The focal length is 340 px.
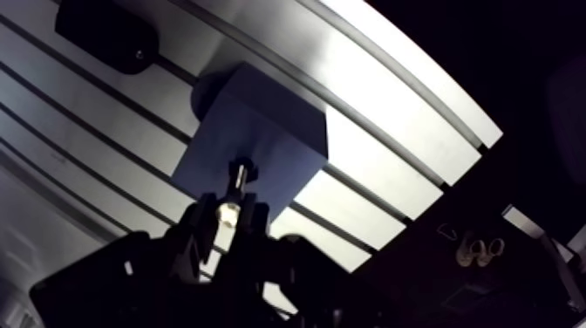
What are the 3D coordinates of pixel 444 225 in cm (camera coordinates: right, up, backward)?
(77.6, -26.2, -153.5)

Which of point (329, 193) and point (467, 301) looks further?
point (467, 301)

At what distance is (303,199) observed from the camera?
299mm

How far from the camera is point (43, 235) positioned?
35.6cm

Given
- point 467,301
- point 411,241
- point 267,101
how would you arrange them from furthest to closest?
point 467,301
point 411,241
point 267,101

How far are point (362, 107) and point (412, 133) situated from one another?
0.048 meters

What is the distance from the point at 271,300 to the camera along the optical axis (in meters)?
0.385

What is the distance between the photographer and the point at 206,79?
0.238 m

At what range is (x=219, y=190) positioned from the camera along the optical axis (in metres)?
0.214

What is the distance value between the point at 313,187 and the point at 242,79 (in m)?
0.122

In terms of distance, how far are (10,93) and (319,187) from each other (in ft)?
1.127

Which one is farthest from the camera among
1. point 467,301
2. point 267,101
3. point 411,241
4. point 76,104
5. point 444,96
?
point 467,301

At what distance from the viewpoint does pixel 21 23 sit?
0.715 feet

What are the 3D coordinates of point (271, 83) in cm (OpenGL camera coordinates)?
(-1.3, 6.4, -23.3)

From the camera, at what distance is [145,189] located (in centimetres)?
31.0

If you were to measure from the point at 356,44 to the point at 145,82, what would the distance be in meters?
0.169

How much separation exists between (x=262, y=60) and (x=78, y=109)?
18.3 centimetres

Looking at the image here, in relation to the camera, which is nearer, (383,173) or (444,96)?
(444,96)

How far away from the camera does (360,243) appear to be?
332 millimetres

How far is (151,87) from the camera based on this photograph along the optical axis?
0.252 metres

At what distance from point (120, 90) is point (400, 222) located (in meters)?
0.282

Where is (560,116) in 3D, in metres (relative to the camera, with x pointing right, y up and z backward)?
(0.710, 0.149, -0.654)

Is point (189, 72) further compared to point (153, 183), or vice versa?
point (153, 183)
